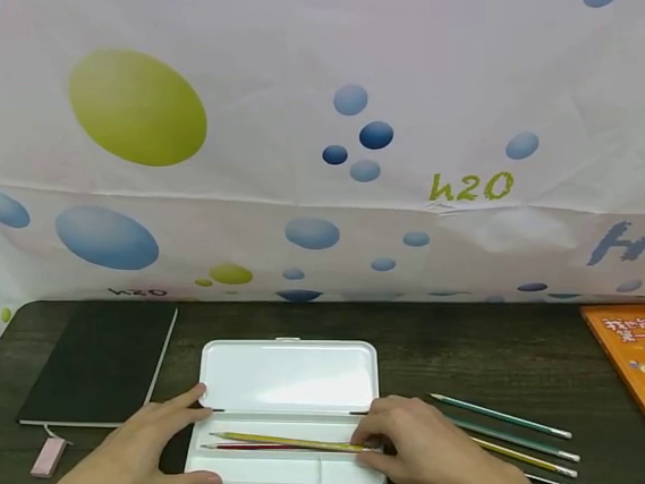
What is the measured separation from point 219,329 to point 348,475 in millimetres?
272

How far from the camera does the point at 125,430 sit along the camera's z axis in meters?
0.489

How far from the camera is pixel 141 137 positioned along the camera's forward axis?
482mm

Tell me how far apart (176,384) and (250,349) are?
0.112 meters

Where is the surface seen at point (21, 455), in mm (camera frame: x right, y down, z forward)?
(-323, 254, 535)

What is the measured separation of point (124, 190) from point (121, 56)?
0.536 ft

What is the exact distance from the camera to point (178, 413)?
0.515 metres

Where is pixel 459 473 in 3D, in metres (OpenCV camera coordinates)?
(0.113, 0.214, 0.449)

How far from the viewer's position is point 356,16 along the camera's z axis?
0.403 m

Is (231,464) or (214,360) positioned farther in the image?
(214,360)

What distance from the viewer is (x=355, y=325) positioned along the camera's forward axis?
721mm

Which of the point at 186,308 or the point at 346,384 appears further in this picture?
the point at 186,308

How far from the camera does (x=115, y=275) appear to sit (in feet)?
2.229

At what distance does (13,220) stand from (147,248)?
0.162 meters

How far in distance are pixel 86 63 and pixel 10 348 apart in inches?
17.55

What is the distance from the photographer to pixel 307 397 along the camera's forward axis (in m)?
0.588

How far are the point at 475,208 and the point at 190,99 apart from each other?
295mm

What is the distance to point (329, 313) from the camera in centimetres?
74.3

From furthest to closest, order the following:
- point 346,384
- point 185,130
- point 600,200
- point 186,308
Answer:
1. point 186,308
2. point 346,384
3. point 600,200
4. point 185,130

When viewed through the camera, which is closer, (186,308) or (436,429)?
(436,429)

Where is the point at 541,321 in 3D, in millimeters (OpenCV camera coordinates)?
(286, 116, 731)

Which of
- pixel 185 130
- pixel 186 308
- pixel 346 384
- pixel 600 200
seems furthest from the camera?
pixel 186 308

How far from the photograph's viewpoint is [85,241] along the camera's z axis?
0.616m
